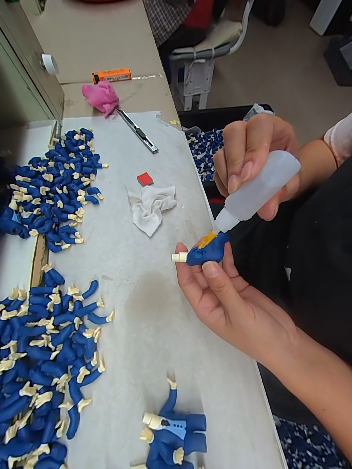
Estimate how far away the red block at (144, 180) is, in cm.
28.9
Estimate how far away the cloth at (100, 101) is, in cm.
34.4
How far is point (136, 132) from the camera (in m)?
0.325
